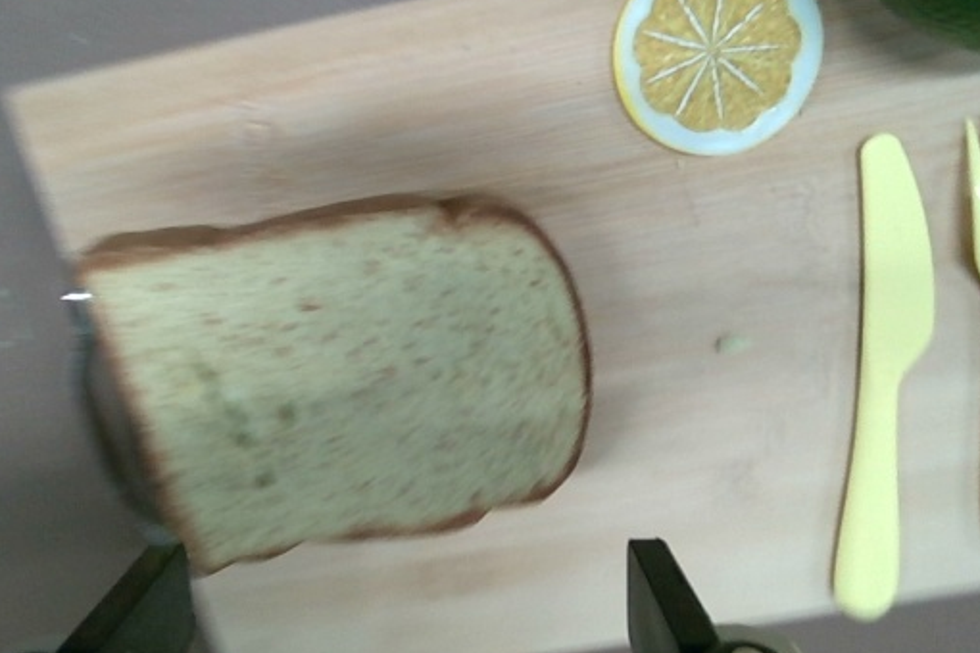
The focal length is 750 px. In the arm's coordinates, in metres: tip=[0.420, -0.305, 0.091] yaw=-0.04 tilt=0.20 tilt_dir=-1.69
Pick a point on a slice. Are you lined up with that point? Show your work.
Slice: pixel (364, 369)
Going straight down, the gripper lands at: (426, 399)
Offset right in the image ≈ -0.019 m
Offset up in the image ≈ 0.010 m
Image right, in the arm's axes = (cos(yaw), sin(yaw)) = (cos(-0.04), sin(-0.04)) = (0.999, -0.040)
Image up, in the arm's axes = (-sin(yaw), cos(yaw)) = (0.040, 0.999)
Move = offset right × image right + offset up × image up = -0.019 × (0.999, -0.040) + 0.010 × (0.040, 0.999) = (-0.019, 0.011) m
Target = tip + move = (0.420, -0.305) + (-0.019, 0.011) = (0.401, -0.294) m
Length of the move = √((-0.019)² + 0.011²) = 0.022 m
Lined up (within 0.02 m)? 0.022 ≥ 0.02, so no
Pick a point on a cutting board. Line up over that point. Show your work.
Cutting board: pixel (713, 267)
Going straight down, the gripper lands at: (426, 399)
Offset right in the image ≈ 0.091 m
Offset up in the image ≈ 0.038 m
Image right, in the arm's axes = (cos(yaw), sin(yaw)) = (cos(-0.04), sin(-0.04)) = (0.999, -0.040)
Image up, in the arm's axes = (-sin(yaw), cos(yaw)) = (0.040, 0.999)
Move = offset right × image right + offset up × image up = 0.091 × (0.999, -0.040) + 0.038 × (0.040, 0.999) = (0.092, 0.034) m
Target = tip + move = (0.420, -0.305) + (0.092, 0.034) = (0.512, -0.271) m
Length of the move = √(0.092² + 0.034²) = 0.098 m
Lined up already (within 0.02 m)? 0.098 ≥ 0.02, so no
